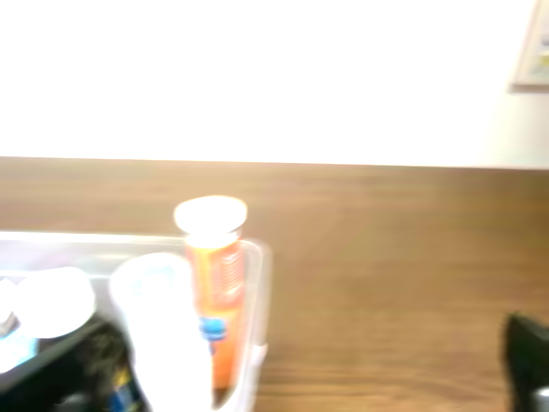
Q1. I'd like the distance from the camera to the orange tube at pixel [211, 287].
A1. Approx. 8.5 inches.

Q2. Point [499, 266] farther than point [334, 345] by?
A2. Approx. 3.3 inches.

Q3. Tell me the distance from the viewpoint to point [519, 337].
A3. Approx. 3.1 inches.

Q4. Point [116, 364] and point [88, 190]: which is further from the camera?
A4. Point [88, 190].

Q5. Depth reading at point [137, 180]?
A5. Approx. 22.4 inches.

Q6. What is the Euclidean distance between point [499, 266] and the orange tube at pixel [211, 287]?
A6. Approx. 12.8 inches.

